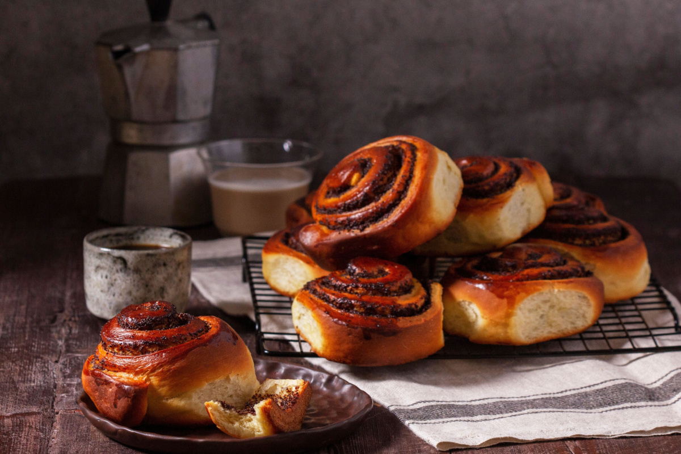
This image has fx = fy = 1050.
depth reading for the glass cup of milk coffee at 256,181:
87.5 cm
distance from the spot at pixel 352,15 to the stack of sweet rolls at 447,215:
46.9 cm
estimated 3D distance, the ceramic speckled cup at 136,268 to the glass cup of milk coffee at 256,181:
23.2 cm
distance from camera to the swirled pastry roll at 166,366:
53.4 cm
